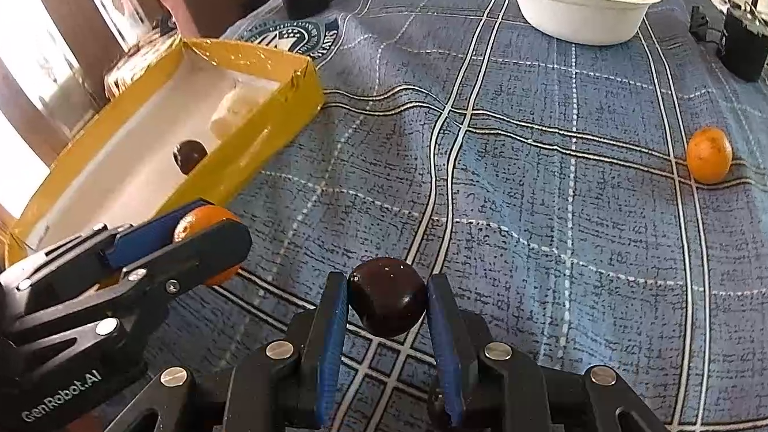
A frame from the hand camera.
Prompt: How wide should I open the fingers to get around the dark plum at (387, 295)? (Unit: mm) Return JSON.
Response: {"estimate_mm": 24}

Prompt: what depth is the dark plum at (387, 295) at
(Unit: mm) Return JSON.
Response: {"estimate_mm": 110}

